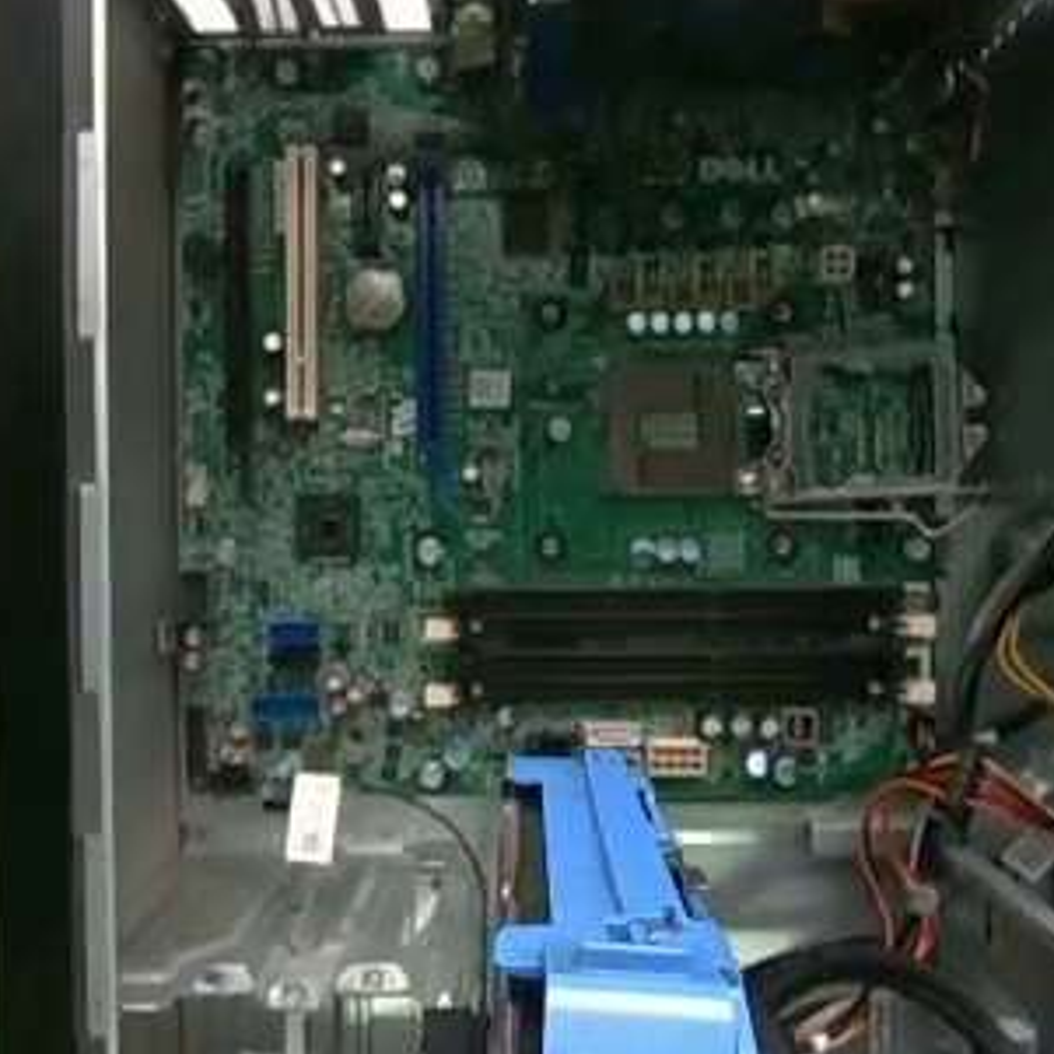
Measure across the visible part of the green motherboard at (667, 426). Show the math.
True size ≈ 24.6 cm
Endpoints: (182, 417), (963, 433)
Size in pixels = √((963 − 182)² + (433 − 417)²) = 781 px
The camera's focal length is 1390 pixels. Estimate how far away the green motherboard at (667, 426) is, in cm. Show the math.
Depth = focal length × true size / size in pixels = 1390 × 24.6 / 781 = 43.8 cm
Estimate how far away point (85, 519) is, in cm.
29.9
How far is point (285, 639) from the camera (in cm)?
44.4
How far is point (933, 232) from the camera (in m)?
0.446
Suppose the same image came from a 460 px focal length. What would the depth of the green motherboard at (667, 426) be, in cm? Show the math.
Depth = focal length × true size / size in pixels = 460 × 24.6 / 781 = 14.5 cm
